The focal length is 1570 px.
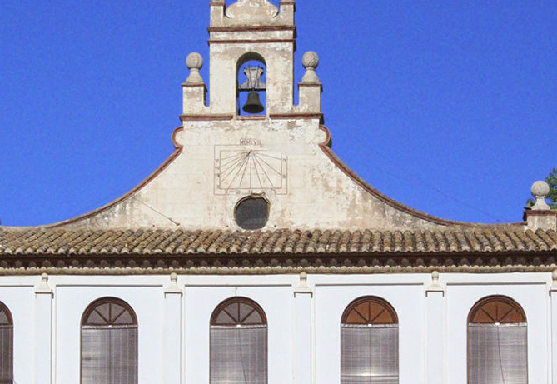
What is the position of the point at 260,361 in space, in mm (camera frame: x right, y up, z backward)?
(-414, -3834, -35537)

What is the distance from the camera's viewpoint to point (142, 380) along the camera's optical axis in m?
35.6

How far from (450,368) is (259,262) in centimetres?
487

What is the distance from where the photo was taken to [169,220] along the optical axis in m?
37.0

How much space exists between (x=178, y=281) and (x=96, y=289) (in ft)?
6.17

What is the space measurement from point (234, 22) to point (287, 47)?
145 cm

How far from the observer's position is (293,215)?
3681 cm

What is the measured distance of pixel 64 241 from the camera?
3644 cm

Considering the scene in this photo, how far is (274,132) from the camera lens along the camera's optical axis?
37.2 metres

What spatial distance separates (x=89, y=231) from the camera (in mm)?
37047

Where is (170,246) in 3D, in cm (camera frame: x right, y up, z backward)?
(-247, -124, -3588)

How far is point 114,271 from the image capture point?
3583cm

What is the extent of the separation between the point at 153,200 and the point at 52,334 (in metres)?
4.01

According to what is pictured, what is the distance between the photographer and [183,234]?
120ft

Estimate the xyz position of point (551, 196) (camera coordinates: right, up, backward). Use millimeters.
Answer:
(9715, -146, -56170)

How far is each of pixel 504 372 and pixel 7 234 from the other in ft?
39.1

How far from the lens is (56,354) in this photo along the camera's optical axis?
35.7 metres

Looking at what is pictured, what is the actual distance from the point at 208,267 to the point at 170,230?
68.0 inches
